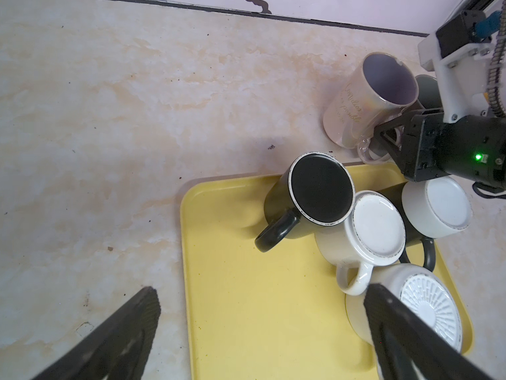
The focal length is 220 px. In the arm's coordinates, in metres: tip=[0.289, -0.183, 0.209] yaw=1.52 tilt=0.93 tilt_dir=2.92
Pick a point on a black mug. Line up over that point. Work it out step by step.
Black mug: at (309, 200)
Going straight down, the gripper lands at: (222, 294)
Gap right in the picture ≈ 0.077 m
Gap up in the picture ≈ 0.082 m
Picture right, in the arm's axes = (cos(yaw), sin(yaw)) = (cos(1.52), sin(1.52)) = (0.051, 0.999)
Picture up, in the arm's axes = (-sin(yaw), cos(yaw)) = (-0.999, 0.051)
Move = gap right × picture right + gap up × picture up = 0.077 × (0.051, 0.999) + 0.082 × (-0.999, 0.051) = (-0.078, 0.081) m
New position = tip + move = (0.289, -0.183) + (-0.078, 0.081) = (0.211, -0.102) m
Length of the move = √((-0.078)² + 0.081²) = 0.112 m
Lined up before the move (within 0.02 m)? 0.112 ≥ 0.02, so no
